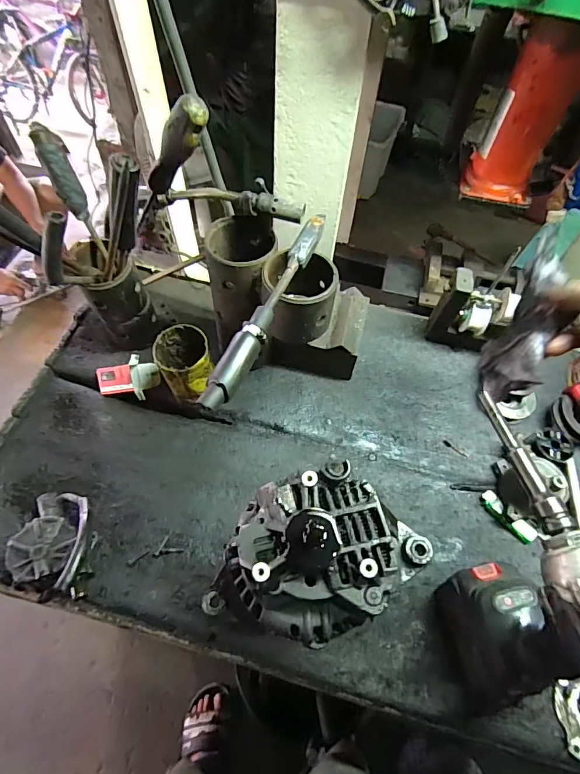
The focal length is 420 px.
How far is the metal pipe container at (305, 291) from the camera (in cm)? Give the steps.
Endpoints: (288, 248), (288, 344)
Real size ≈ 11.6 cm
Apparent size = 344 − 248 = 96 px
Distance = focal length × real size ÷ apparent size = 420 × 11.6 ÷ 96 = 50.8 cm
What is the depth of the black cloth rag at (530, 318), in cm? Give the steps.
Endpoints: (556, 226), (480, 382)
Real size ≈ 17.0 cm
Apparent size = √((556 − 480)² + (382 − 226)²) = 174 px
Distance = focal length × real size ÷ apparent size = 420 × 17.0 ÷ 174 = 41.0 cm
